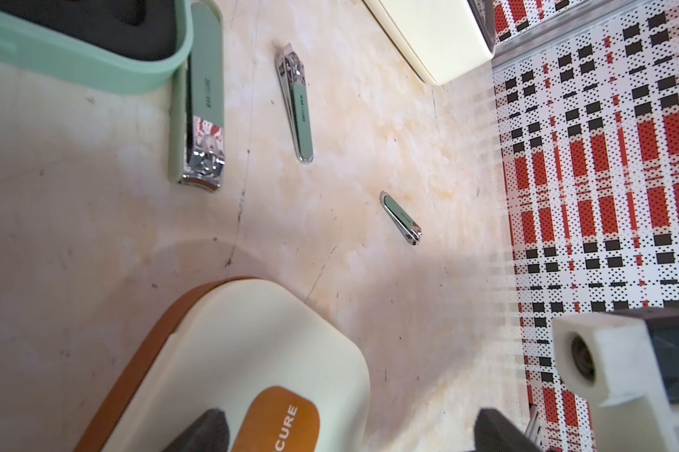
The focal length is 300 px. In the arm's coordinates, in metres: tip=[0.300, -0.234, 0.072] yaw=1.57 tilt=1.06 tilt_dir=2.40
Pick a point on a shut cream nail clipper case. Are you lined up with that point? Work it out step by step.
Shut cream nail clipper case: pixel (241, 384)
Where the gripper would land if lowered vertically: (274, 406)
Offset right in the picture ≈ -0.014 m
Offset up in the picture ≈ 0.010 m
Picture right, in the arm's axes = (cos(yaw), sin(yaw)) = (cos(1.57), sin(1.57)) = (0.001, 1.000)
Picture up, in the arm's axes = (-sin(yaw), cos(yaw)) = (-1.000, 0.001)
Move = offset right * picture right + offset up * picture up = -0.014 * (0.001, 1.000) + 0.010 * (-1.000, 0.001) = (-0.010, -0.014) m
New position = tip + move = (0.300, -0.234) + (-0.010, -0.014) = (0.290, -0.248) m
Distance to move = sqrt((-0.010)^2 + (-0.014)^2) = 0.017 m
Lined up (within 0.02 m)? 0.017 < 0.02, so yes
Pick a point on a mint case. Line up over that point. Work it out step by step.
Mint case: pixel (58, 40)
Where the gripper would land if lowered vertically: (274, 406)
Offset right in the picture ≈ -0.079 m
Offset up in the picture ≈ 0.101 m
Picture right, in the arm's axes = (cos(yaw), sin(yaw)) = (cos(1.57), sin(1.57)) = (0.001, 1.000)
Picture up, in the arm's axes = (-sin(yaw), cos(yaw)) = (-1.000, 0.001)
Move = offset right * picture right + offset up * picture up = -0.079 * (0.001, 1.000) + 0.101 * (-1.000, 0.001) = (-0.101, -0.079) m
New position = tip + move = (0.300, -0.234) + (-0.101, -0.079) = (0.199, -0.313) m
Distance to move = sqrt((-0.101)^2 + (-0.079)^2) = 0.128 m
Lined up before moving (within 0.02 m)? 0.128 >= 0.02, so no
